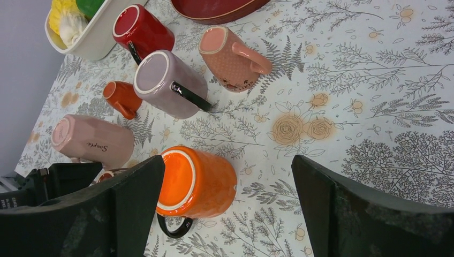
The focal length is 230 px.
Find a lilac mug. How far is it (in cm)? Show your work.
Pixel: (171, 87)
Edge pixels: (157, 107), (188, 66)
Apparent size = √((188 - 157)² + (107 - 66)²) = 51 px
True size ≈ 7.8 cm
Depth = focal length × true size / apparent size = 230 × 7.8 / 51 = 35.2 cm
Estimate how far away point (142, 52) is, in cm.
43.7
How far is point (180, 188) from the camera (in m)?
0.260
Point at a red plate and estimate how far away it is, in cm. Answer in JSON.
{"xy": [209, 12], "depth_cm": 44.8}
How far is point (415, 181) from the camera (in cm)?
23.2
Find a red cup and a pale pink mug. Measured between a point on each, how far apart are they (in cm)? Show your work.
Red cup: at (142, 35), depth ≈ 41.8 cm
Pale pink mug: at (90, 139), depth ≈ 37.5 cm
Difference across the image ≈ 20.0 cm
Depth difference = 41.8 - 37.5 = 4.3 cm
Total distance = √(difference across the image² + depth difference²) = √(20.0² + 4.3²) = 20.5 cm
